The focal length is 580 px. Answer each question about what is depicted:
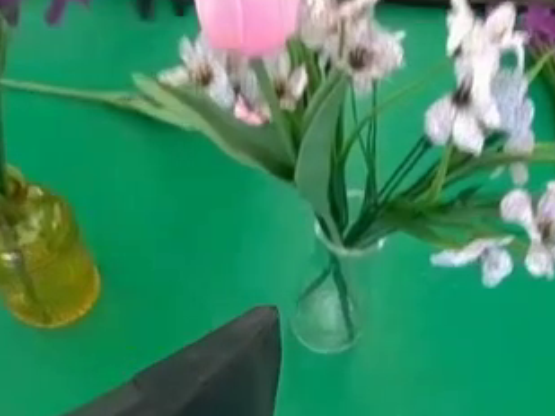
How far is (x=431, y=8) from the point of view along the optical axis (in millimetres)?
715

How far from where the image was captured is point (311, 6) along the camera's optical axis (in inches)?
8.55

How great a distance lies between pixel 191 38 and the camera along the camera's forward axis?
65.4 centimetres

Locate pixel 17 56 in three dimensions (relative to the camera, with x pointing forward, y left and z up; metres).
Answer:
(0.627, 0.248, 0.147)

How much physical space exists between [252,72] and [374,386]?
0.916ft

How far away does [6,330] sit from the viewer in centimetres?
46.3

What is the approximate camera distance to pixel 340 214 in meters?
0.323

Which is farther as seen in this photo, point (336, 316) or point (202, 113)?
point (336, 316)

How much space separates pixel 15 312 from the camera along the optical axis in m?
0.451

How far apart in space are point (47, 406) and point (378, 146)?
35.6 cm

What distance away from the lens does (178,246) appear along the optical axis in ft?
1.661

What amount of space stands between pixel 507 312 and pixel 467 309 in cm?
3.6

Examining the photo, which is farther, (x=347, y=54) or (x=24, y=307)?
(x=24, y=307)

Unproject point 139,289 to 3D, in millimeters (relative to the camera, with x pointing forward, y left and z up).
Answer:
(483, 106, -65)

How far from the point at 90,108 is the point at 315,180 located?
1.244ft

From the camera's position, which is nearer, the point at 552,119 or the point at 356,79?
the point at 356,79

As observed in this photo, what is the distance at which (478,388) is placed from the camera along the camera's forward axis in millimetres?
430

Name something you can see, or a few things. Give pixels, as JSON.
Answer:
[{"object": "clear vase", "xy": [325, 296]}]
